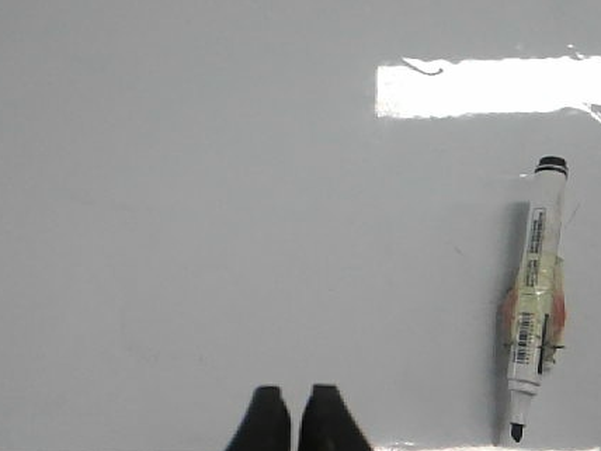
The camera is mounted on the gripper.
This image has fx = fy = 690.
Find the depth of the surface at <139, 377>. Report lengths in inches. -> roughly 13.1 inches
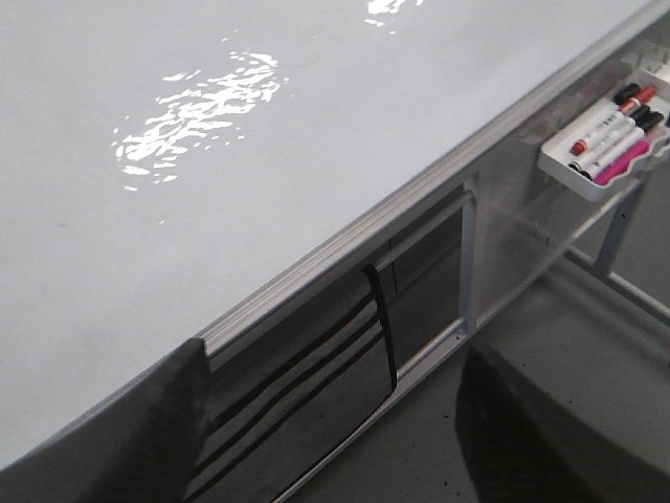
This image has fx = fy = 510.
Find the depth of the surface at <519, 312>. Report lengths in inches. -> roughly 48.9 inches
